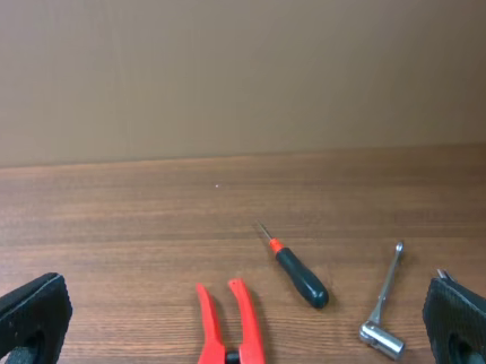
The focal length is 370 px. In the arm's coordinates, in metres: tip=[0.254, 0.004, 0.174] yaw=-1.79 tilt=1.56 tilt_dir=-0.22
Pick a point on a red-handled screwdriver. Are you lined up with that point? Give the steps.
Red-handled screwdriver: pixel (309, 285)
Spot straight below the gripper: below the image
Offset right in the image ≈ 0.045 m
Offset up in the image ≈ 0.180 m
Image right, in the arm's axes = (cos(yaw), sin(yaw)) = (cos(-1.79), sin(-1.79)) = (-0.217, -0.976)
Image up, in the arm's axes = (-sin(yaw), cos(yaw)) = (0.976, -0.217)
Move = offset right · image right + offset up · image up = 0.045 · (-0.217, -0.976) + 0.180 · (0.976, -0.217) = (0.166, -0.083) m
Goal = tip + move = (0.254, 0.004) + (0.166, -0.083) = (0.420, -0.079) m
Distance to move = √(0.166² + (-0.083)²) = 0.186 m
Lined up (within 0.02 m)? 0.186 ≥ 0.02, so no
